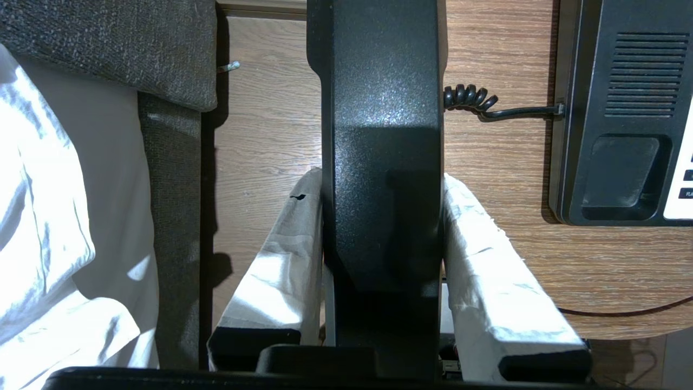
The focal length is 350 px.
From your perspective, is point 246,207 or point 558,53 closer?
point 558,53

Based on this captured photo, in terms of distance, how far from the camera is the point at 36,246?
0.297 meters

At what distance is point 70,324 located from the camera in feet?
1.050

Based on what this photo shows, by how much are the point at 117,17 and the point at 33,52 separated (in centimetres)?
12.5

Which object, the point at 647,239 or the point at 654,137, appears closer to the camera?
the point at 654,137

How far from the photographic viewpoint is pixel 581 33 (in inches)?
9.25

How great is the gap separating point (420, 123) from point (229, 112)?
850 millimetres

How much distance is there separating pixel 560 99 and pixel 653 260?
15.7cm

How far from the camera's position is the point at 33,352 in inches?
11.56

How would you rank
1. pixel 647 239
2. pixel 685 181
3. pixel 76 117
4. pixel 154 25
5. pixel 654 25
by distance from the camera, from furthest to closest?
pixel 154 25
pixel 76 117
pixel 647 239
pixel 685 181
pixel 654 25

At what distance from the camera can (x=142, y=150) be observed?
50.0cm

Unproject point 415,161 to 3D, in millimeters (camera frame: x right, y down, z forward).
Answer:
(17, -10, 86)

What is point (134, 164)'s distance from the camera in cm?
47.8

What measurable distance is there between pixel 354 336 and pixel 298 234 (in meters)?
0.033

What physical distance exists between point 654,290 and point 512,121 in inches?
7.22

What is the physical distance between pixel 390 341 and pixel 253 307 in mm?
45

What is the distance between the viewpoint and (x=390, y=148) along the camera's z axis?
86 millimetres

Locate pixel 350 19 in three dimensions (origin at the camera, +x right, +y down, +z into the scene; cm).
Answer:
(0.1, -4.4, 8.5)

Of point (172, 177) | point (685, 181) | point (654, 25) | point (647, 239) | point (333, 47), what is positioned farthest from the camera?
point (172, 177)

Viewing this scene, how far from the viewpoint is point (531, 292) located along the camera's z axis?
0.204 ft

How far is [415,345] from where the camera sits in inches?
3.58

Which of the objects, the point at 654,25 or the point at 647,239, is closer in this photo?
the point at 654,25

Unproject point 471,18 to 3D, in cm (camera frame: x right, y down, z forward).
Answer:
(9.4, -13.8, 26.2)
